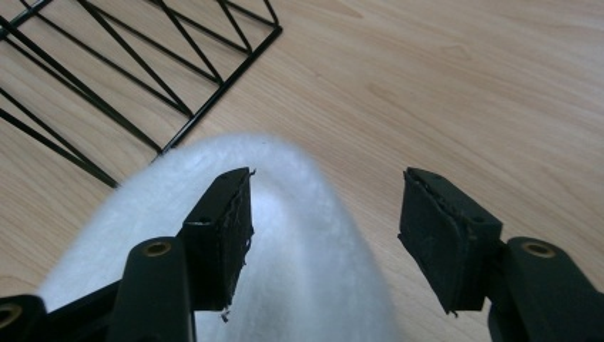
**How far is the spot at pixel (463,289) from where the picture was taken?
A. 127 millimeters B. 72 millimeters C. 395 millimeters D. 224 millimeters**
B

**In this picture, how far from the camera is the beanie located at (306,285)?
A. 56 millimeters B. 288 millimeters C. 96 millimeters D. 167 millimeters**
D

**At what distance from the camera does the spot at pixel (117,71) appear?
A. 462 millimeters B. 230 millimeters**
B

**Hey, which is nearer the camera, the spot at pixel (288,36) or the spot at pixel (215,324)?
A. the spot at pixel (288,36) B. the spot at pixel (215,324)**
B

